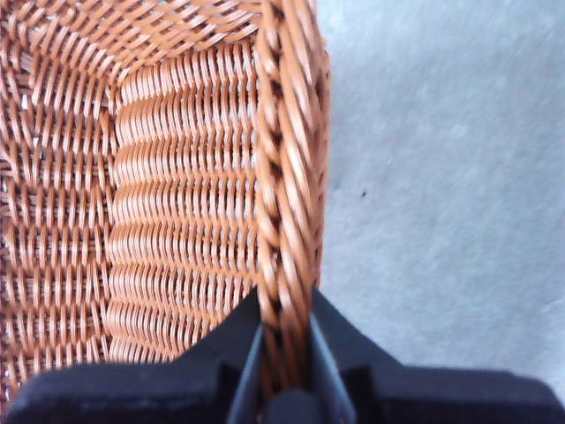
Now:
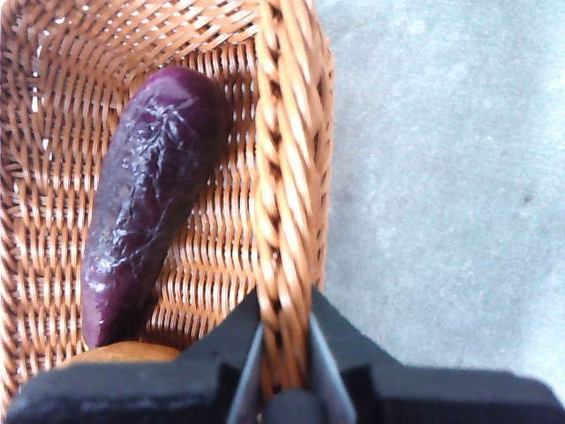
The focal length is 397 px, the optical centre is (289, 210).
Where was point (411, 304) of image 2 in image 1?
hidden
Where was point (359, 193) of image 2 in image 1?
hidden
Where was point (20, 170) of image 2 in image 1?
[9, 168]
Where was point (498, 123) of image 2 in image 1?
hidden
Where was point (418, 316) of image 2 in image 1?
hidden
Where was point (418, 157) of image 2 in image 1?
hidden
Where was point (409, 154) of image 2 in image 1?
hidden
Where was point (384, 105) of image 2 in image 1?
hidden
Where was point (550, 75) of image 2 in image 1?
[351, 113]
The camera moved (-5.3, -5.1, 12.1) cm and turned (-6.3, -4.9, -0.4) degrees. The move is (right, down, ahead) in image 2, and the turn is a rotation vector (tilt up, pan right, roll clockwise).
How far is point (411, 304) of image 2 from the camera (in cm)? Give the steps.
In image 1: hidden, so can't triangulate
Estimated depth ≈ 22.2 cm
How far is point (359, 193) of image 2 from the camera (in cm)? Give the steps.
In image 1: hidden, so can't triangulate
Estimated depth ≈ 24.6 cm
